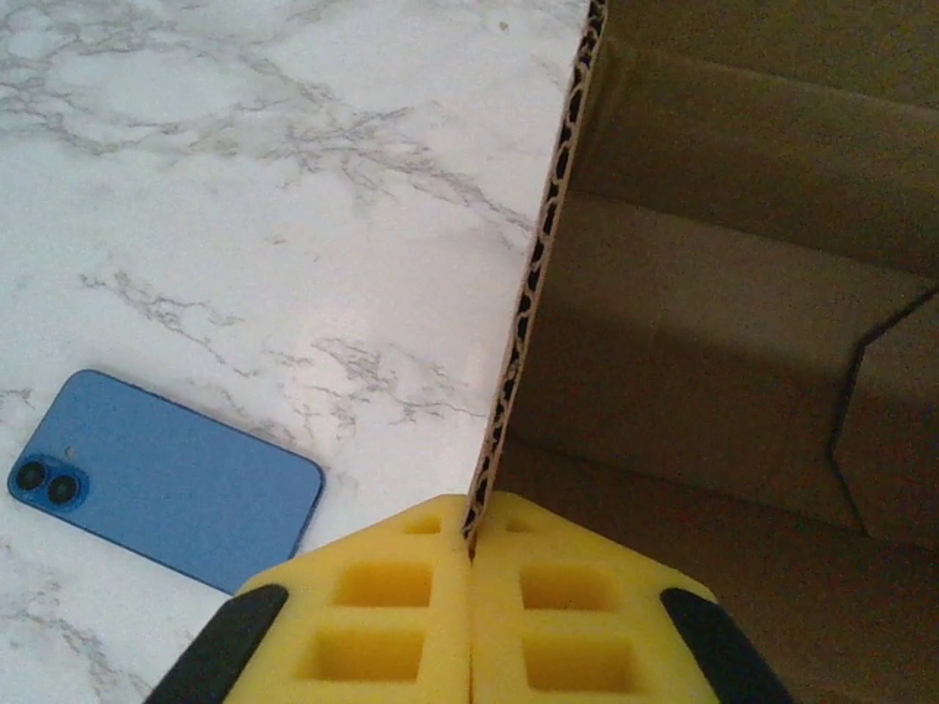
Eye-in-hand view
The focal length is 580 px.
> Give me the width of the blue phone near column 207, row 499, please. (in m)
about 0.071 meters
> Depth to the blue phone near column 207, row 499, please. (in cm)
about 28.1 centimeters
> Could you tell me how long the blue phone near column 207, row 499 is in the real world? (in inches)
about 5.8 inches
